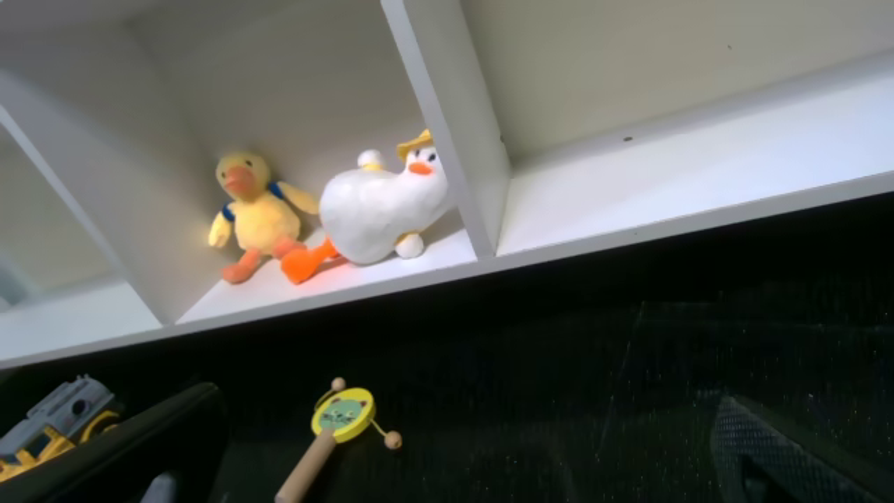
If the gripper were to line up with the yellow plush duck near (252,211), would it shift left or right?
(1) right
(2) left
2
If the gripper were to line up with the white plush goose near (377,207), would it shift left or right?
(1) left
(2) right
1
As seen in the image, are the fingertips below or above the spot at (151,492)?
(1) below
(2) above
2
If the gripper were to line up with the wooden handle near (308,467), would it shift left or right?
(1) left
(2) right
1
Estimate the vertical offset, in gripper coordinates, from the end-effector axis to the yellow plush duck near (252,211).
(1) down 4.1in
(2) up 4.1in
1
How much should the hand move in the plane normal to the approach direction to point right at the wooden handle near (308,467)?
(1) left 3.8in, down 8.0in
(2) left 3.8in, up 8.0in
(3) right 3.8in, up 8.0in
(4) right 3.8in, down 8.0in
1
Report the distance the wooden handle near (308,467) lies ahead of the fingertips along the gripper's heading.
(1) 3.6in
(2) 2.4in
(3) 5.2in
3
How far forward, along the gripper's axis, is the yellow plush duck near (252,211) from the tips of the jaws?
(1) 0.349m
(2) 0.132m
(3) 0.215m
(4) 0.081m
1
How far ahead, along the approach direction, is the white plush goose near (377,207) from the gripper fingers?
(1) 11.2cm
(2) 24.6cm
2
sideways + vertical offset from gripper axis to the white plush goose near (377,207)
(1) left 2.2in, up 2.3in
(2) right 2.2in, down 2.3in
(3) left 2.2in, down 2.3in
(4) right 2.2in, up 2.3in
3
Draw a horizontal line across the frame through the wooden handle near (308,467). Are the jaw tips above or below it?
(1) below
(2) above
2
